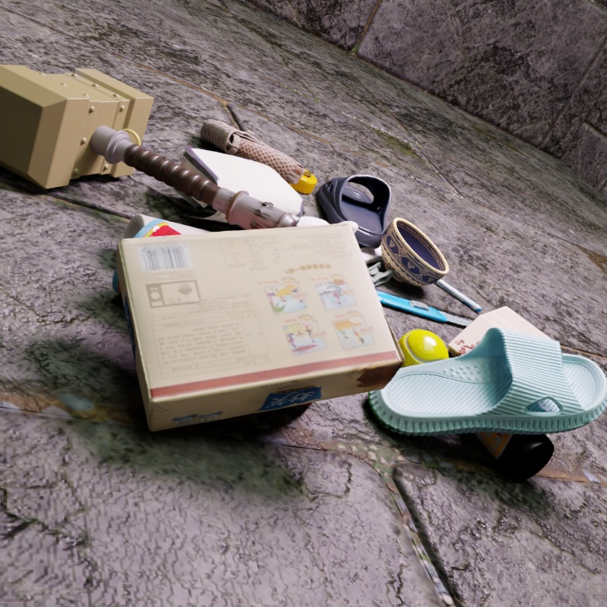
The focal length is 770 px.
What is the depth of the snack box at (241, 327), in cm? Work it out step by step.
Edges: (132, 343), (379, 300)
Physical size ~ 21.3 cm
Apparent size = sqrt((379 - 132)**2 + (343 - 300)**2) = 251 px
Depth = focal length * physical size / apparent size = 770 * 21.3 / 251 = 65.3 cm
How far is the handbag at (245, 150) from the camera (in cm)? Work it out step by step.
Edges: (201, 126), (303, 174)
Physical size ~ 17.3 cm
Apparent size = sqrt((303 - 201)**2 + (174 - 126)**2) = 113 px
Depth = focal length * physical size / apparent size = 770 * 17.3 / 113 = 117.9 cm
